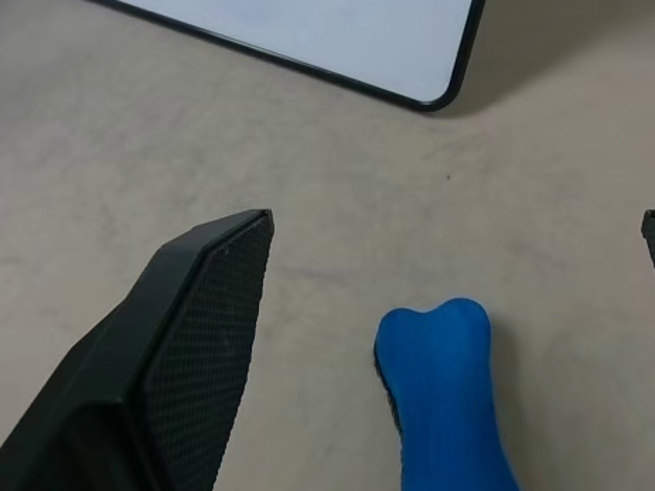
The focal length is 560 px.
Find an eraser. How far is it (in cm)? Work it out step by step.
Pixel: (449, 403)
Edge pixels: (395, 420), (494, 403)
Apparent size = √((494 − 395)² + (420 − 403)²) = 100 px
Real size ≈ 2.8 cm
Distance from the camera = focal length × real size / apparent size = 560 × 2.8 / 100 = 15.7 cm
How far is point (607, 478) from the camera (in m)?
0.16
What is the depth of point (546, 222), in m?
0.20
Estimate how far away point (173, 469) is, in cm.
6.1
